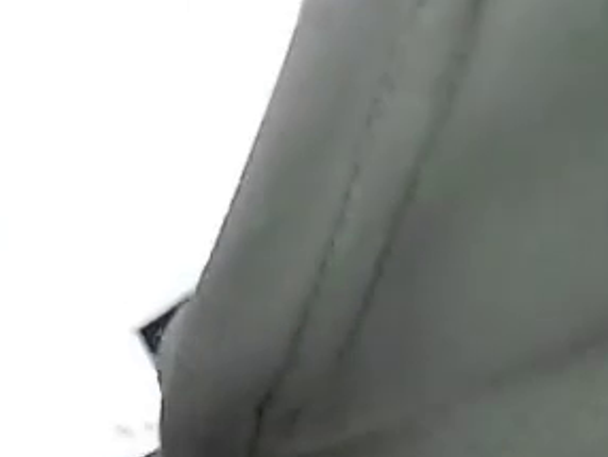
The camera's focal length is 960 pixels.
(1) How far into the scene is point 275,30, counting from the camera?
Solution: 12.1cm
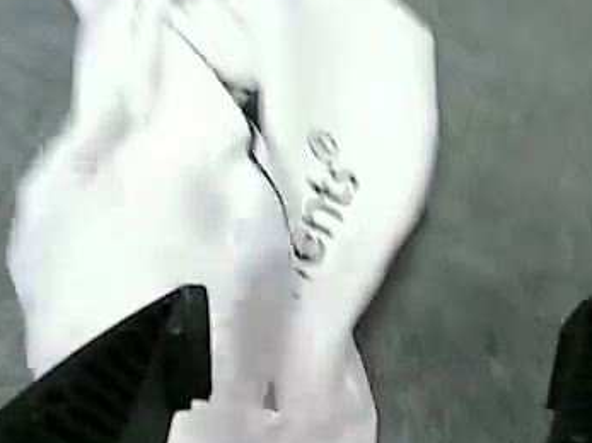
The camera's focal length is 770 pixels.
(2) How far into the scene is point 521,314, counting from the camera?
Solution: 34.4cm
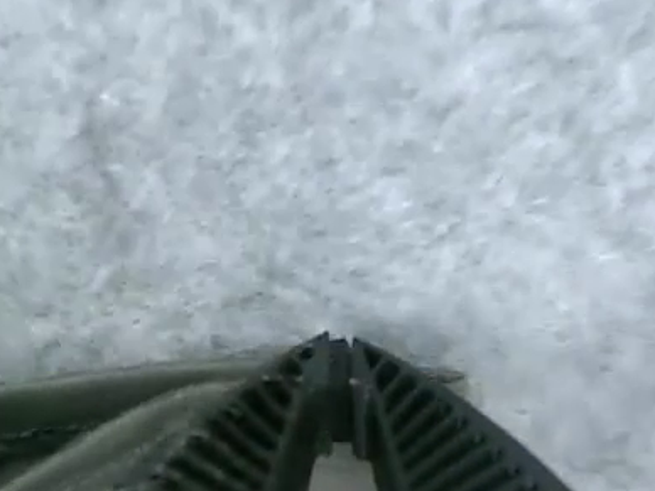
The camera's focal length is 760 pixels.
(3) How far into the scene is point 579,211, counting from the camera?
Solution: 12.5cm
